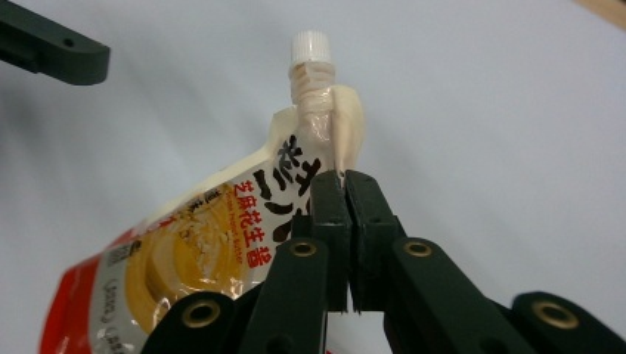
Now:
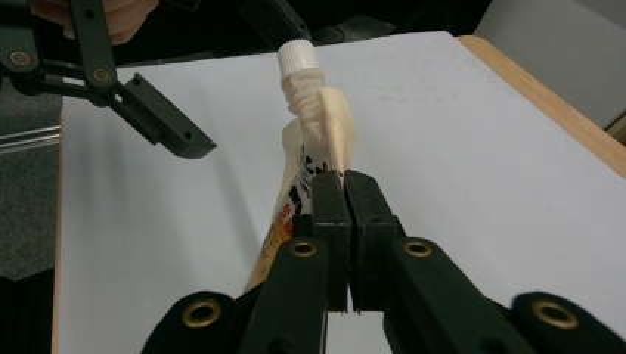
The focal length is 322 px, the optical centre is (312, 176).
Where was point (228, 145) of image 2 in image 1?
[145, 68]
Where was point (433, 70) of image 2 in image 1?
out of view
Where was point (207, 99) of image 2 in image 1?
[113, 18]
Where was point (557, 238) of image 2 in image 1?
[561, 113]
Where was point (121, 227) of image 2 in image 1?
[13, 188]
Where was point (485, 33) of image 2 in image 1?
out of view
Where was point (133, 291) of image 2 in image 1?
[38, 261]
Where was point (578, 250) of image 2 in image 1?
[586, 122]
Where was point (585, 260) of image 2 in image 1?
[596, 132]
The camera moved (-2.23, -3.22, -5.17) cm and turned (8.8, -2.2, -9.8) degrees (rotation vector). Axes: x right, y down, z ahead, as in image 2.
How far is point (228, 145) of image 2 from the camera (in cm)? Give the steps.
In image 1: (145, 68)
Lens distortion: small
Without the rotation = (145, 68) rotated by (-8.8, 2.2, 9.8) degrees = (183, 98)
Shift in y = 98 - 145 = -47 px
Pixels from centre = 98 - 176 = -78 px
Depth = (focal length * move down - pixels from centre * move ahead) / shift = (322 * (-3.22) - (-78) * (-5.17)) / (-47) = (-1036.84 - 403.26) / (-47) = -1440.1 / (-47) = 30.6 cm
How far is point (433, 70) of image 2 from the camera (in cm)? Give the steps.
In image 1: out of view, so can't triangulate
Estimated depth: about 41.9 cm
